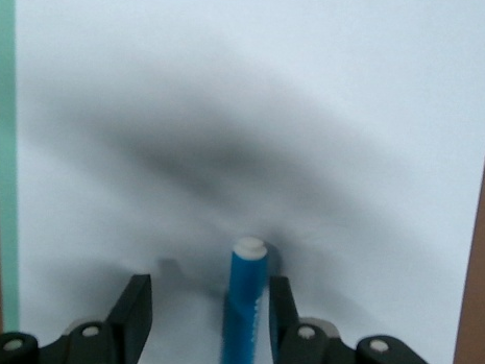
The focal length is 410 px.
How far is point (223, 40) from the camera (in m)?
0.171
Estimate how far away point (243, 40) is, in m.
0.172
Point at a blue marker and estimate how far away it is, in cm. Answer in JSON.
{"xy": [243, 319], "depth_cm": 18.1}
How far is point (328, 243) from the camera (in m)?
0.187
